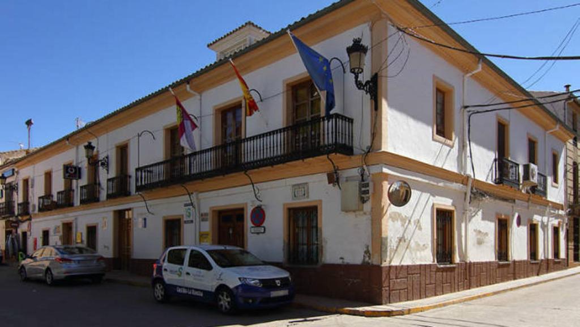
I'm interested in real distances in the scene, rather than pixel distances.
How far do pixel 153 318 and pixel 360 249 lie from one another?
456 centimetres

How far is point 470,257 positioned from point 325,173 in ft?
17.0

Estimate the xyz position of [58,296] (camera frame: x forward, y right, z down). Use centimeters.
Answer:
(1318, -631, 360)

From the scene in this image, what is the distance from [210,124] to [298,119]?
3913 mm

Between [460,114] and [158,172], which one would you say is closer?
[460,114]

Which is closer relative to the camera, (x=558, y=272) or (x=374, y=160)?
(x=374, y=160)

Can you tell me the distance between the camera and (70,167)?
885 inches

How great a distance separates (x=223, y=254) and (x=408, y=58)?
637 centimetres

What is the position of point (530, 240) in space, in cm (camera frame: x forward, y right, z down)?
(1842, 916, 292)

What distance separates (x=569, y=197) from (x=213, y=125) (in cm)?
1777

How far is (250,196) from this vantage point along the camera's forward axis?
13695 millimetres

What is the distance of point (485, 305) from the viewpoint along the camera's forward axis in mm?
10859

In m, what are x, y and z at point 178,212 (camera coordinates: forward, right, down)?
(16.62, -3.85, 1.68)

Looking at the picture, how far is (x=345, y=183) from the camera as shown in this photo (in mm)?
10984

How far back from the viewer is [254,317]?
31.0ft

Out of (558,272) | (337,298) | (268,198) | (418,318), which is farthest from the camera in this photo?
(558,272)

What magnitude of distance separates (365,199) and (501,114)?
834 centimetres

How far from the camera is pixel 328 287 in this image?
11250 mm

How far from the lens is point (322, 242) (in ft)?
37.9

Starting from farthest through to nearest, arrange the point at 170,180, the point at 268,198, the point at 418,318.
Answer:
the point at 170,180 > the point at 268,198 > the point at 418,318

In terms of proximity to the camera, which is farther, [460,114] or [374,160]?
[460,114]

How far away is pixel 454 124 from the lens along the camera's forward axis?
13.5 meters

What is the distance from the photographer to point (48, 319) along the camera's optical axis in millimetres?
9453
